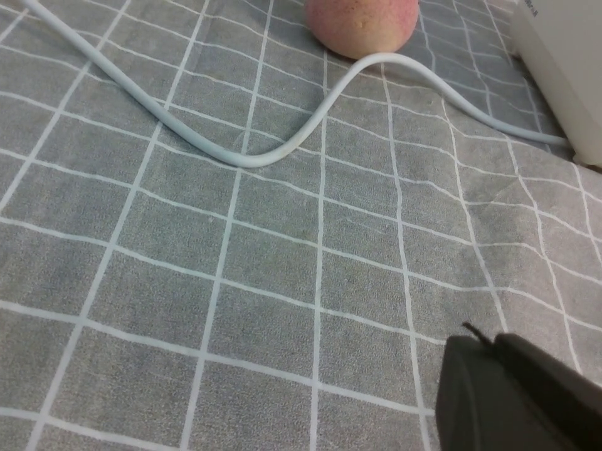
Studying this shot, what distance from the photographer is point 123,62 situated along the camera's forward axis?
12.46 inches

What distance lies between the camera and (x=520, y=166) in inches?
16.26

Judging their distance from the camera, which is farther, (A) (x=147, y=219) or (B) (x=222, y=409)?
(A) (x=147, y=219)

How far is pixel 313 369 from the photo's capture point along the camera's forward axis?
23.1 cm

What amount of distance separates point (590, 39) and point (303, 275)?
333 mm

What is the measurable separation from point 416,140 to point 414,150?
0.043 feet

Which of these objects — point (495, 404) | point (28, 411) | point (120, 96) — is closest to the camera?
point (495, 404)

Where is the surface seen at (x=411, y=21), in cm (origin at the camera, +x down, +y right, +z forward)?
(-14.3, 7.7, 40.4)

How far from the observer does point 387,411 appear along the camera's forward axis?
0.764ft

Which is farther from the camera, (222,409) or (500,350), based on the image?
(222,409)

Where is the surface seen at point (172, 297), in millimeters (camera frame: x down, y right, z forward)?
(29, -51, 224)

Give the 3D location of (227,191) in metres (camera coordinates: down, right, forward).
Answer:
(-0.017, -0.036, 0.281)

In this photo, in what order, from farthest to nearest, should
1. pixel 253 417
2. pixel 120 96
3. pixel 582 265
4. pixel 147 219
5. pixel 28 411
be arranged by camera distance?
pixel 582 265
pixel 120 96
pixel 147 219
pixel 253 417
pixel 28 411

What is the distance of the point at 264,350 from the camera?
0.743 ft

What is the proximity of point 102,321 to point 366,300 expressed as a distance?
0.12m

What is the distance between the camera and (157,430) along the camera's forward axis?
18.6 centimetres

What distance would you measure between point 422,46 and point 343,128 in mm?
170

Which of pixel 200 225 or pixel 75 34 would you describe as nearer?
pixel 200 225

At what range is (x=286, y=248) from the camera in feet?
0.89

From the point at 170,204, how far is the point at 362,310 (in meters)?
0.10

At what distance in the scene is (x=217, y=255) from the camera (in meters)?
0.25

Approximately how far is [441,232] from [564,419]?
0.25m

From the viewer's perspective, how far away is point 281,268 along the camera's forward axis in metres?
0.26
